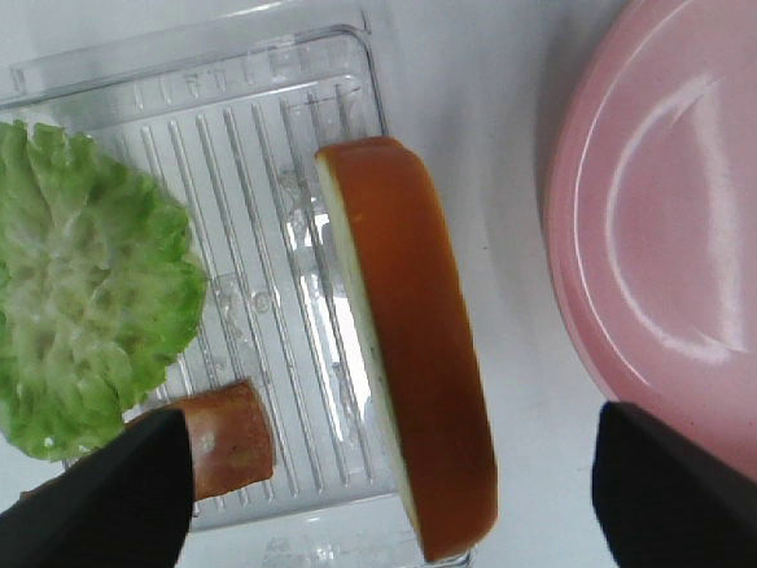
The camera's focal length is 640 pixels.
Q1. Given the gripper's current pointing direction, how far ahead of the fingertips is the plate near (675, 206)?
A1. 137 millimetres

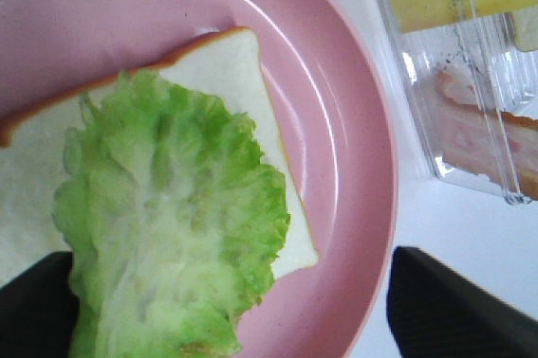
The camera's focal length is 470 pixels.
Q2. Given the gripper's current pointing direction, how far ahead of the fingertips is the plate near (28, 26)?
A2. 62 millimetres

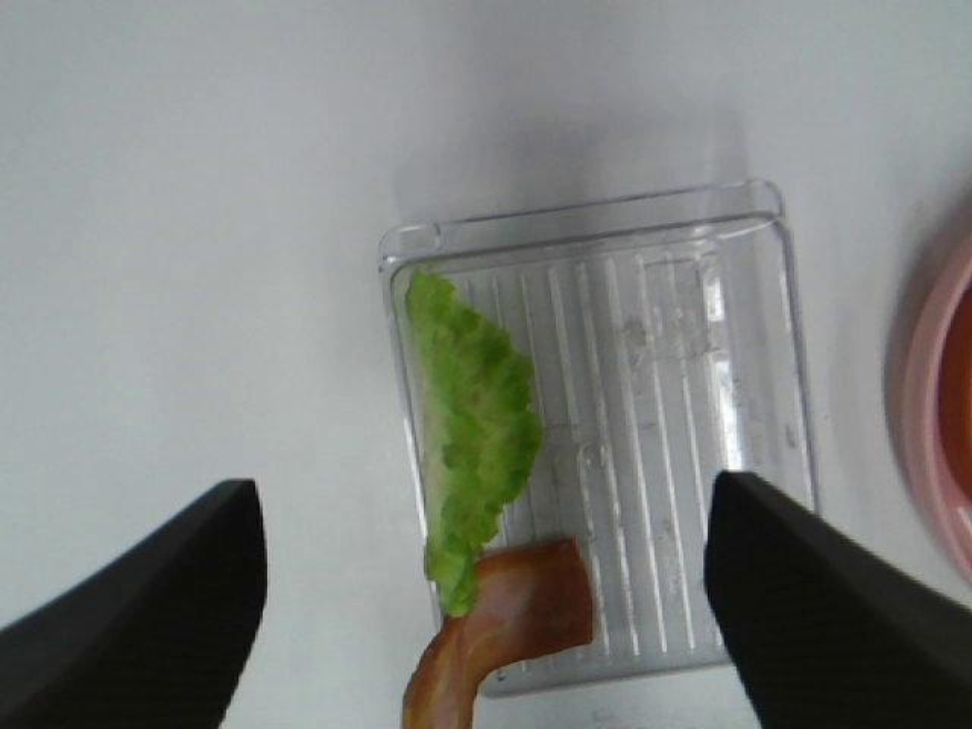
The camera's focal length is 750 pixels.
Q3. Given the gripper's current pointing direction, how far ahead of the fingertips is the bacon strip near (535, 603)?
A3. 135 millimetres

